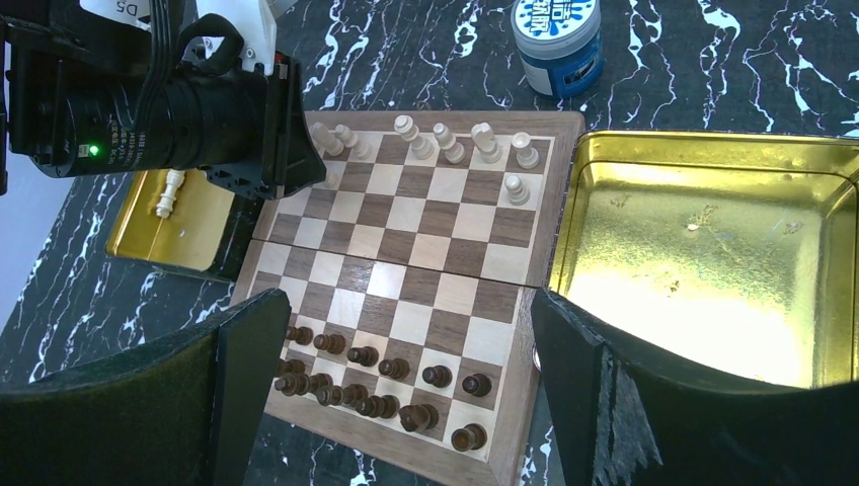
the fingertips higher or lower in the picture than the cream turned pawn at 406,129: lower
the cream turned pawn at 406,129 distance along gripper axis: 208 mm
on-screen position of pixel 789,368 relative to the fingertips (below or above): below
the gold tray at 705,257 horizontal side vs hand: right
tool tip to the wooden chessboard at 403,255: 209 mm
